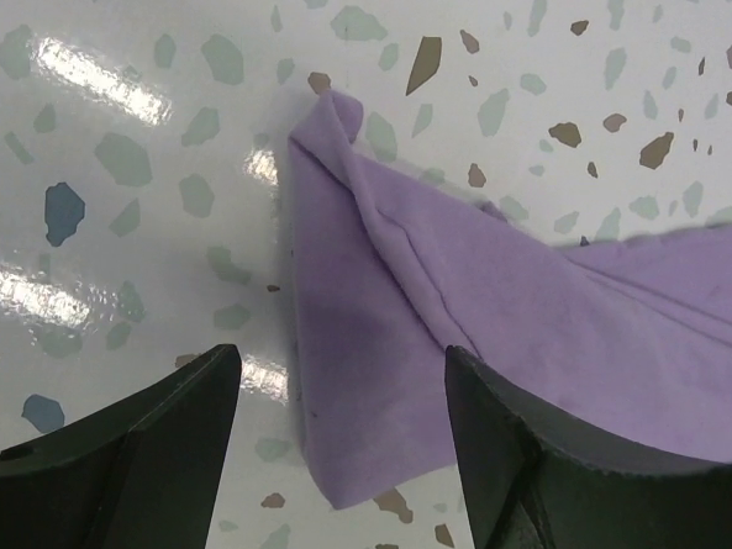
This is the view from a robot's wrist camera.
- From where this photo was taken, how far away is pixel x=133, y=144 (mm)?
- About 168 mm.
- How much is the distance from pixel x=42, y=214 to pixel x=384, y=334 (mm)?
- About 129 mm.
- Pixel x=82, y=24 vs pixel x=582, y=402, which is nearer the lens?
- Pixel x=82, y=24.
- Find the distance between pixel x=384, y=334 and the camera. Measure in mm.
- About 190 mm.
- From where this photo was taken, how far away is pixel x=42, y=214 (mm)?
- About 163 mm.
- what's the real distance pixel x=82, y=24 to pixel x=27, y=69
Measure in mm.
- About 23 mm.
